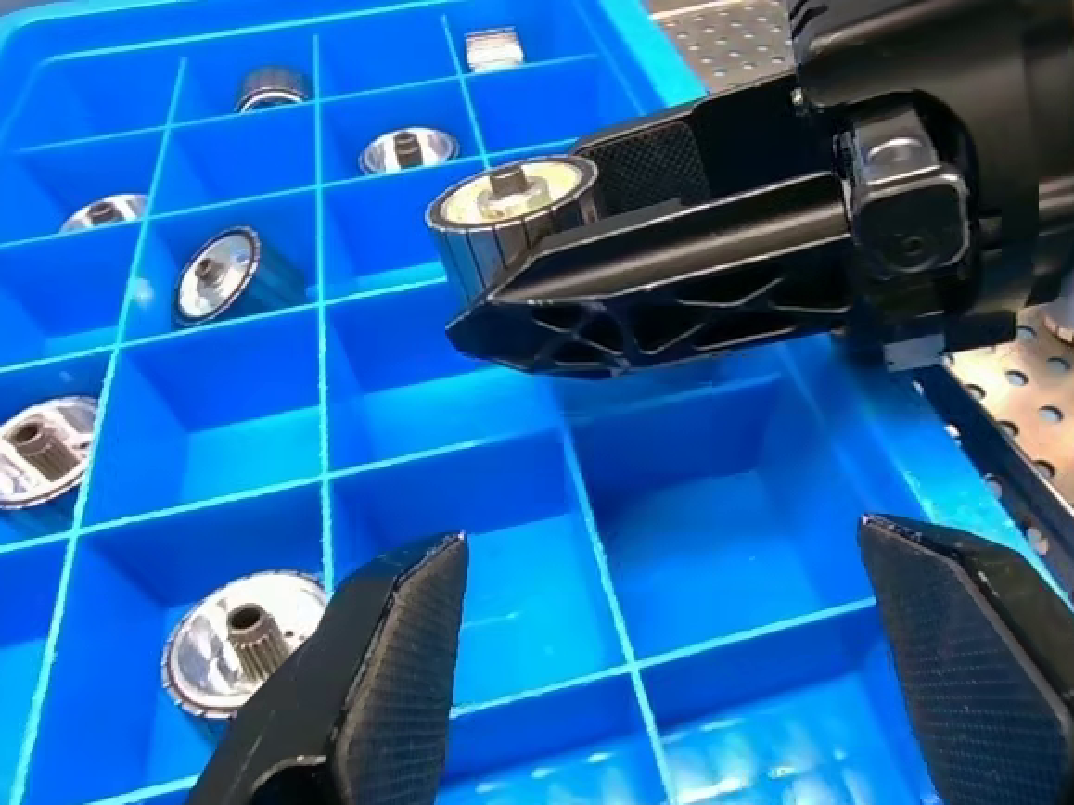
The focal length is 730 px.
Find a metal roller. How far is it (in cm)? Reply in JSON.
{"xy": [488, 219], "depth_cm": 12.9}
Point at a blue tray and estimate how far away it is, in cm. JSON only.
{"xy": [681, 716], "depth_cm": 15.4}
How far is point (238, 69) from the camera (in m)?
0.286
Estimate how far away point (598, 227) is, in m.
0.123
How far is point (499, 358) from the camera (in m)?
0.138
